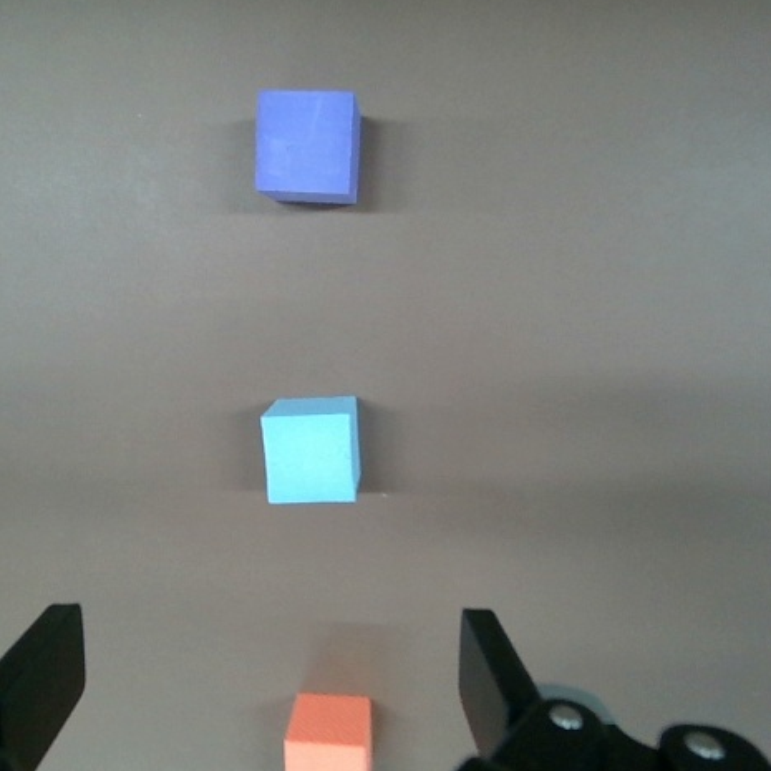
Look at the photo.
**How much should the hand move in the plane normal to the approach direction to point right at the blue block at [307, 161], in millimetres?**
To line the gripper up with the blue block at [307, 161] in its own frame, it should move 5 millimetres to the right and 172 millimetres up.

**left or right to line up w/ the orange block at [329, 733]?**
Confirmed: right.

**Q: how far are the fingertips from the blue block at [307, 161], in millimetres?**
305 millimetres away.

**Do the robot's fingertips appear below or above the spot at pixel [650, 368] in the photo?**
In the photo, the robot's fingertips are below the spot at pixel [650, 368].

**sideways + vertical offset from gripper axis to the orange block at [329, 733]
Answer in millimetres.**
The gripper should go 20 millimetres to the right and 238 millimetres down.

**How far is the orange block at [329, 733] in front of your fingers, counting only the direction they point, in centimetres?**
About 29.5 centimetres, forward only.

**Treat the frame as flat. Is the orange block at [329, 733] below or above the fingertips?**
In the frame, the orange block at [329, 733] is below the fingertips.

